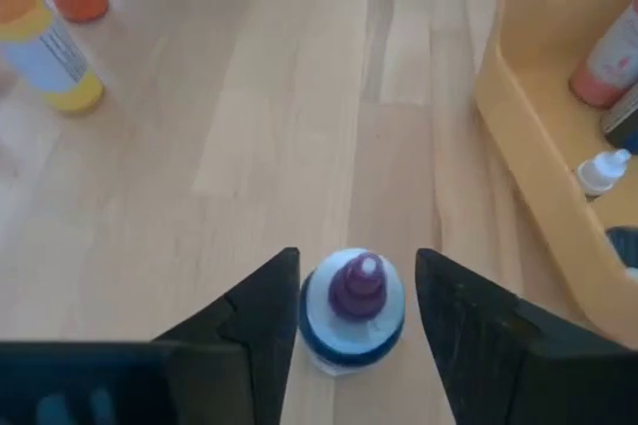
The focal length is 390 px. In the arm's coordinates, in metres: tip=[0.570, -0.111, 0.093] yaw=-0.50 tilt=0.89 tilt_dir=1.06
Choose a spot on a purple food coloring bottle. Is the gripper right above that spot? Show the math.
Purple food coloring bottle: pixel (351, 309)
Where the gripper would land: (356, 275)
Gap right in the image ≈ 0.000 m
Gap up in the image ≈ -0.008 m
Image right, in the arm's axes = (cos(yaw), sin(yaw)) = (cos(-0.50), sin(-0.50)) = (0.878, -0.479)
Image up, in the arm's axes = (-sin(yaw), cos(yaw)) = (0.479, 0.878)
Move = gap right · image right + gap up · image up = 0.000 · (0.878, -0.479) + (-0.008) · (0.479, 0.878) = (-0.004, -0.007) m
Goal = tip + move = (0.570, -0.111) + (-0.004, -0.007) = (0.566, -0.118) m
Distance to move = √((-0.004)² + (-0.007)²) = 0.008 m
Lined up (within 0.02 m)? 0.008 < 0.02, so yes
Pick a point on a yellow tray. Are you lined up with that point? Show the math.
Yellow tray: pixel (533, 130)
Where the gripper would land: (356, 275)
Gap right in the image ≈ 0.090 m
Gap up in the image ≈ 0.085 m
Image right, in the arm's axes = (cos(yaw), sin(yaw)) = (cos(-0.50), sin(-0.50)) = (0.878, -0.479)
Image up, in the arm's axes = (-sin(yaw), cos(yaw)) = (0.479, 0.878)
Move = gap right · image right + gap up · image up = 0.090 · (0.878, -0.479) + 0.085 · (0.479, 0.878) = (0.120, 0.032) m
Goal = tip + move = (0.570, -0.111) + (0.120, 0.032) = (0.690, -0.079) m
Distance to move = √(0.120² + 0.032²) = 0.124 m
Lined up (within 0.02 m)? 0.124 ≥ 0.02, so no
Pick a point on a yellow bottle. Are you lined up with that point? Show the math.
Yellow bottle: pixel (44, 53)
Where the gripper would land: (356, 275)
Gap right in the image ≈ -0.156 m
Gap up in the image ≈ 0.131 m
Image right, in the arm's axes = (cos(yaw), sin(yaw)) = (cos(-0.50), sin(-0.50)) = (0.878, -0.479)
Image up, in the arm's axes = (-sin(yaw), cos(yaw)) = (0.479, 0.878)
Move = gap right · image right + gap up · image up = -0.156 · (0.878, -0.479) + 0.131 · (0.479, 0.878) = (-0.074, 0.190) m
Goal = tip + move = (0.570, -0.111) + (-0.074, 0.190) = (0.496, 0.079) m
Distance to move = √((-0.074)² + 0.190²) = 0.204 m
Lined up (within 0.02 m)? 0.204 ≥ 0.02, so no
